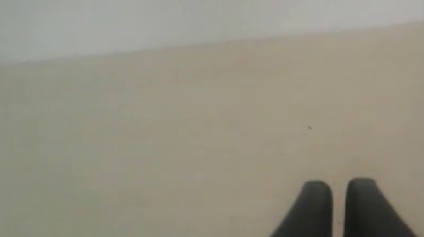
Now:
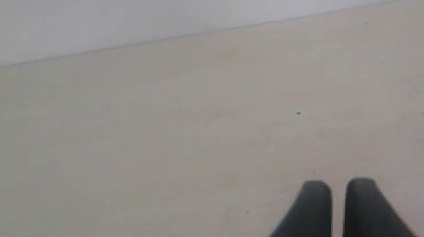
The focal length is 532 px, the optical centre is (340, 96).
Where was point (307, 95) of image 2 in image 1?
[319, 108]
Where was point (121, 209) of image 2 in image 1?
[128, 206]
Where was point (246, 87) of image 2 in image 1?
[259, 95]
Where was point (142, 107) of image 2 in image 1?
[155, 107]
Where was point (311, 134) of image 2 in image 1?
[321, 146]
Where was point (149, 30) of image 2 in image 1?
[167, 33]
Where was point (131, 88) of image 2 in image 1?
[146, 87]
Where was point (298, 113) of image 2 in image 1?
[309, 124]
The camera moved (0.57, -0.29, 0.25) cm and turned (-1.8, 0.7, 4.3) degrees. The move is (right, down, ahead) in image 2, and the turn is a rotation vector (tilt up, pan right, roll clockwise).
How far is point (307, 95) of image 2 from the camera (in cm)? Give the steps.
In image 1: (319, 108)
Lens distortion: small
Without the rotation = (319, 108) rotated by (1.8, -0.7, -4.3) degrees = (313, 93)
Shift in x = 313 − 307 = 6 px, too small to triangulate
Depth by eye ≈ 52.7 cm
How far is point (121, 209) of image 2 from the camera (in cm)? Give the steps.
In image 1: (128, 206)
Lens distortion: small
Without the rotation = (128, 206) rotated by (1.8, -0.7, -4.3) degrees = (130, 205)
Shift in x = 130 − 121 = 9 px, too small to triangulate
Depth by eye ≈ 41.8 cm
